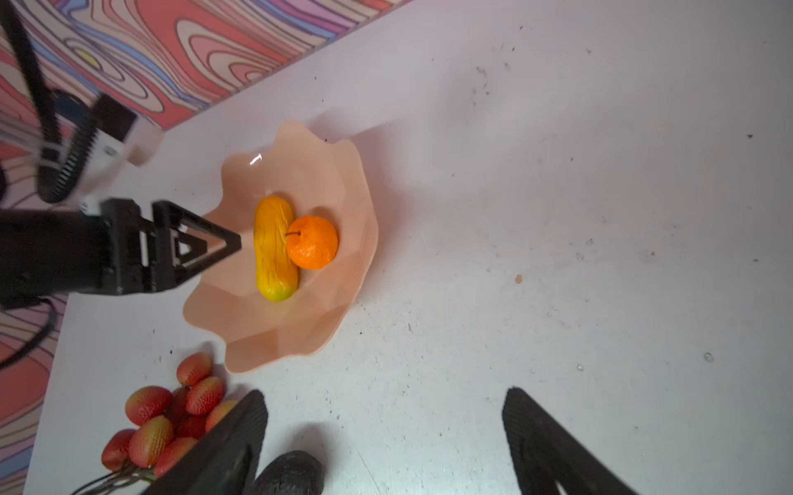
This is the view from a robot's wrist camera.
> Which half of the photo should I crop off to keep the mango, right or left? Answer in JSON.
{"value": "right"}
> If the camera rolled a half turn around its lens axis, which side of the image would the mango be on, left or right? Answer in JSON.
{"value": "right"}
